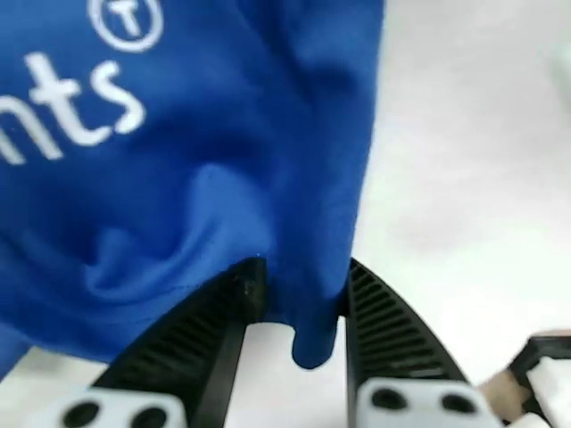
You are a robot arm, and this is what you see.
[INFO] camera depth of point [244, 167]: 11.2 cm
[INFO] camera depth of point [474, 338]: 14.3 cm
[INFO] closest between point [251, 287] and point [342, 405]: Point [251, 287]
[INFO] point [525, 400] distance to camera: 15.3 cm
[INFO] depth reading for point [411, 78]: 10.5 cm
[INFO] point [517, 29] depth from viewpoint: 10.0 cm
